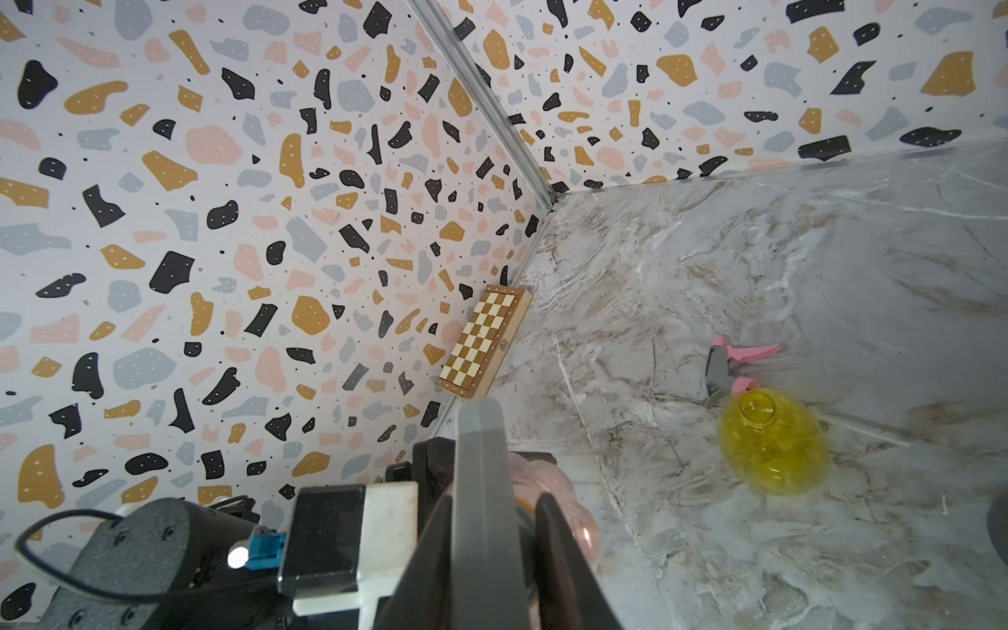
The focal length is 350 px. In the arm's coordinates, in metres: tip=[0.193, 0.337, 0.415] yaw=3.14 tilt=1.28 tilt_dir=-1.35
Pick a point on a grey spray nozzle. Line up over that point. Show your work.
Grey spray nozzle: at (482, 474)
Going straight down, the gripper lands at: (499, 514)
Error right in the picture ≈ 0.009 m (measured in the arm's xy plane; from this camera angle, the point appears left of the landing spot)
Error up in the picture ≈ 0.002 m
Picture right, in the arm's axes = (cos(yaw), sin(yaw)) = (cos(3.14), sin(3.14)) = (-1.000, 0.002)
Picture up, in the arm's axes = (-sin(yaw), cos(yaw)) = (-0.002, -1.000)
Move = error right × picture right + error up × picture up = 0.009 × (-1.000, 0.002) + 0.002 × (-0.002, -1.000) = (-0.009, -0.002) m
Target = tip + move = (0.193, 0.337) + (-0.009, -0.002) = (0.184, 0.335) m
Length of the move = √((-0.009)² + (-0.002)²) = 0.009 m
Lined up already (within 0.02 m)? 0.009 < 0.02, so yes
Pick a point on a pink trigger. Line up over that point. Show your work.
Pink trigger: at (719, 371)
Going straight down, the gripper lands at: (499, 514)
Error right in the picture ≈ 0.058 m
Error up in the picture ≈ 0.223 m
Picture right, in the arm's axes = (cos(yaw), sin(yaw)) = (cos(3.14), sin(3.14)) = (-1.000, 0.002)
Picture up, in the arm's axes = (-sin(yaw), cos(yaw)) = (-0.002, -1.000)
Move = error right × picture right + error up × picture up = 0.058 × (-1.000, 0.002) + 0.223 × (-0.002, -1.000) = (-0.058, -0.223) m
Target = tip + move = (0.193, 0.337) + (-0.058, -0.223) = (0.135, 0.114) m
Length of the move = √((-0.058)² + (-0.223)²) = 0.230 m
Lined up already (within 0.02 m)? 0.230 ≥ 0.02, so no
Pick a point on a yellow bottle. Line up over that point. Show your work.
Yellow bottle: at (772, 448)
Going straight down, the gripper lands at: (499, 514)
Error right in the picture ≈ 0.070 m
Error up in the picture ≈ 0.100 m
Picture right, in the arm's axes = (cos(yaw), sin(yaw)) = (cos(3.14), sin(3.14)) = (-1.000, 0.002)
Picture up, in the arm's axes = (-sin(yaw), cos(yaw)) = (-0.002, -1.000)
Move = error right × picture right + error up × picture up = 0.070 × (-1.000, 0.002) + 0.100 × (-0.002, -1.000) = (-0.070, -0.100) m
Target = tip + move = (0.193, 0.337) + (-0.070, -0.100) = (0.123, 0.237) m
Length of the move = √((-0.070)² + (-0.100)²) = 0.122 m
Lined up already (within 0.02 m)? 0.122 ≥ 0.02, so no
